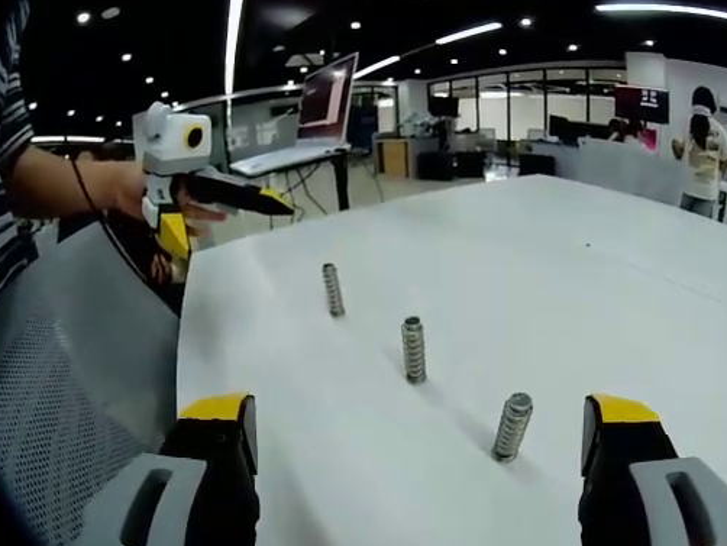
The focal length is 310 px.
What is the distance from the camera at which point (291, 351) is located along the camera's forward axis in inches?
11.20

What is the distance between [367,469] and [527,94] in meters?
6.204

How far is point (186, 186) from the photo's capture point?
28.8cm

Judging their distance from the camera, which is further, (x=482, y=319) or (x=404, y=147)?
(x=404, y=147)

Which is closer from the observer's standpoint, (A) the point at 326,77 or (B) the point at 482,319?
(B) the point at 482,319

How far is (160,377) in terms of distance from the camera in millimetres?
265

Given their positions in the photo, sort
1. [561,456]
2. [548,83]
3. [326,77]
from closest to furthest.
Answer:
[561,456]
[326,77]
[548,83]

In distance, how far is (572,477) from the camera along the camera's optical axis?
0.399 ft

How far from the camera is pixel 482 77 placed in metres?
4.760

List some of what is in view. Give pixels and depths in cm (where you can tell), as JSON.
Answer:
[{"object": "coiled silver spring", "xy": [412, 348], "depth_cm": 22.0}, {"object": "grey mesh chair", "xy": [35, 404]}]

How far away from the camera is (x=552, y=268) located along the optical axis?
357mm

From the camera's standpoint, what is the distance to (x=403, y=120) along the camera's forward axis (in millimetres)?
5397

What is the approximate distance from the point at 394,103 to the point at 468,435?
6.196 m

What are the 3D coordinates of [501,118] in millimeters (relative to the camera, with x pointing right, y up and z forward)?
(2541, 2978, 4877)

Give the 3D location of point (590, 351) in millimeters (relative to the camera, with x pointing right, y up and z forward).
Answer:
(197, -72, 211)

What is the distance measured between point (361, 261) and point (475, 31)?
5152mm

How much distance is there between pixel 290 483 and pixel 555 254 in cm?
44.2

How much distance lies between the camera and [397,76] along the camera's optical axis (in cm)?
514.6
